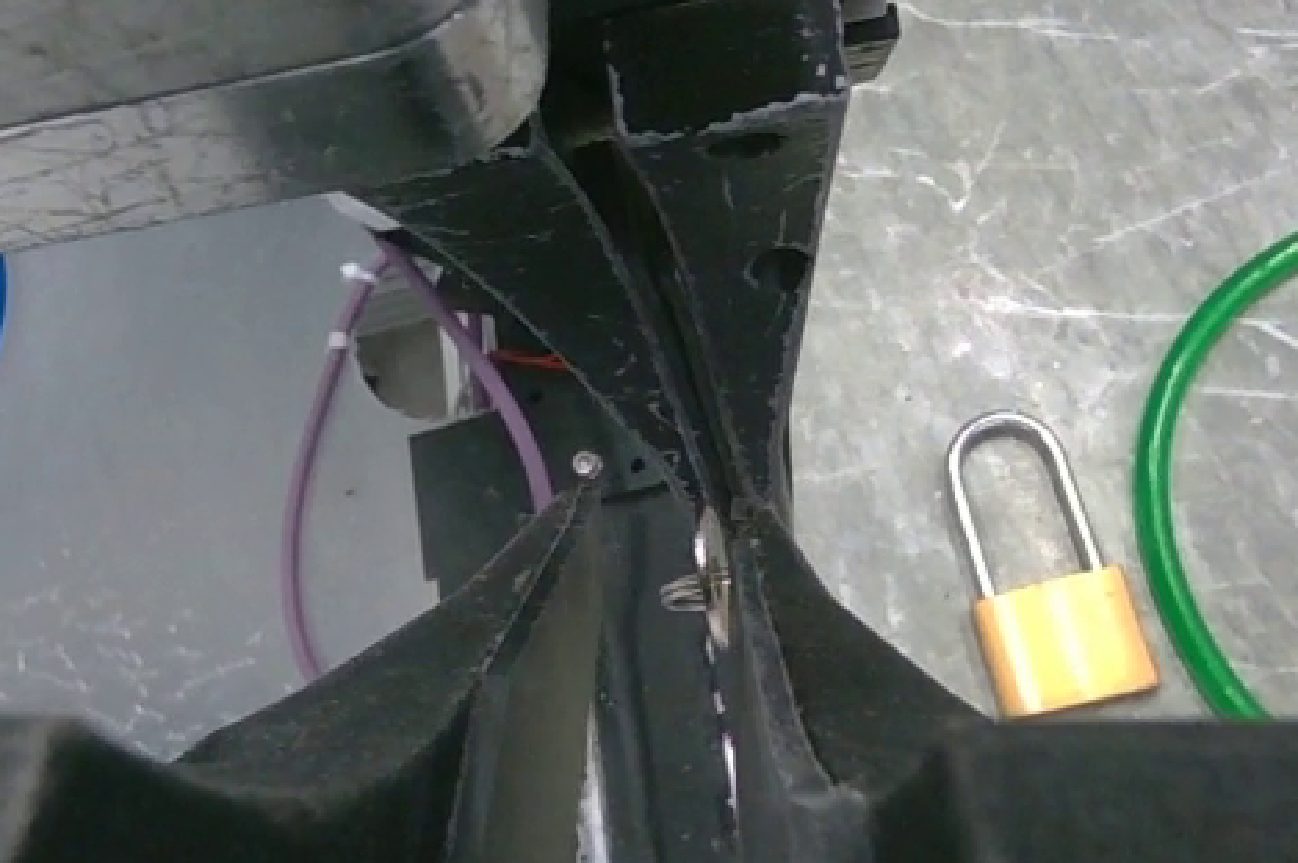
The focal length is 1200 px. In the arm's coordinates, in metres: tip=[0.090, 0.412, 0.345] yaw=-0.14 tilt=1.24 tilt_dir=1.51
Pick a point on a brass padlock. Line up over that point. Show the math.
Brass padlock: at (1061, 640)
Spot straight below the gripper: (901, 725)
Offset right in the picture ≈ 0.060 m
Offset up in the picture ≈ 0.027 m
Picture right, in the arm's axes = (cos(yaw), sin(yaw)) = (cos(-0.14), sin(-0.14)) = (0.990, -0.140)
Picture up, in the arm's axes = (-sin(yaw), cos(yaw)) = (0.140, 0.990)
Move = offset right * picture right + offset up * picture up = 0.060 * (0.990, -0.140) + 0.027 * (0.140, 0.990) = (0.063, 0.018) m
New position = tip + move = (0.090, 0.412) + (0.063, 0.018) = (0.153, 0.430) m
Distance to move = sqrt(0.063^2 + 0.018^2) = 0.066 m
Lined up before moving (within 0.02 m)? 0.066 >= 0.02, so no
